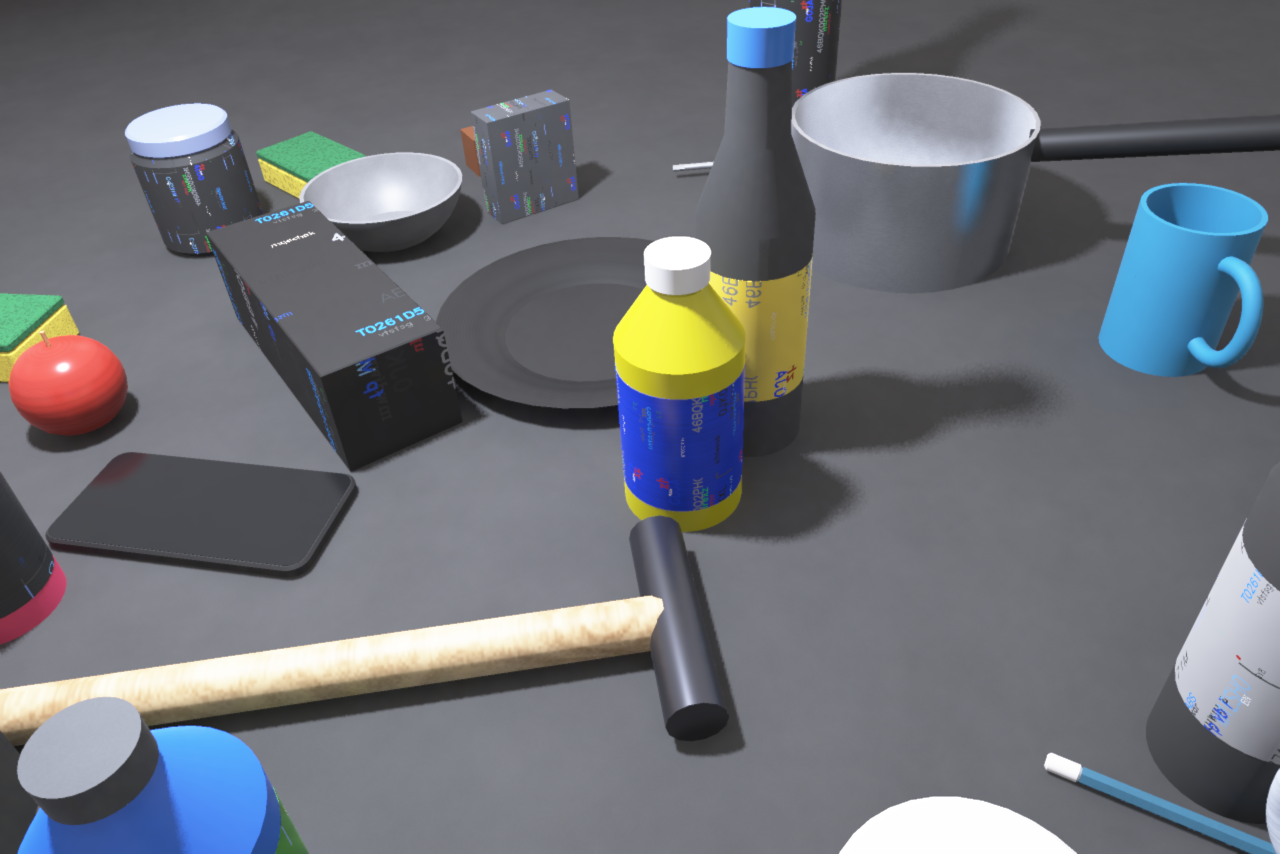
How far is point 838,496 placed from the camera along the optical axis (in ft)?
1.698

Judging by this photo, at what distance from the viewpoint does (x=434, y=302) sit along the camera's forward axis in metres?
0.692

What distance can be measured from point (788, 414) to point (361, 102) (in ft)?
2.270

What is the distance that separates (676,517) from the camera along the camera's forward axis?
19.52 inches

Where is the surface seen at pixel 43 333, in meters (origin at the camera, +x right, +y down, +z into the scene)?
(-0.347, -0.054, 0.558)

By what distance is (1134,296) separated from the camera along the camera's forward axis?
0.572 m

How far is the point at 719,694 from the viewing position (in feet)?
1.310

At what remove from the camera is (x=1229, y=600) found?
33.3 cm

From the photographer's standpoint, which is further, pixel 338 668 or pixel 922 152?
pixel 922 152

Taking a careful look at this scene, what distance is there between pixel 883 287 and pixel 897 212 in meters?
0.059

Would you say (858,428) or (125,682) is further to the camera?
(858,428)

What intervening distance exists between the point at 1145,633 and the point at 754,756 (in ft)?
0.632

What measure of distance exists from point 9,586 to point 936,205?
0.567 m

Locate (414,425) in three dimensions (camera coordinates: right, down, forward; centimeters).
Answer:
(-13.2, -0.1, 56.1)

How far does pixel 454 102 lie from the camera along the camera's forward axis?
998mm

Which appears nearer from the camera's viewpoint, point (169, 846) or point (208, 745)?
point (169, 846)

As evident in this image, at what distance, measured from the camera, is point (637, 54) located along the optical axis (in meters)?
1.087
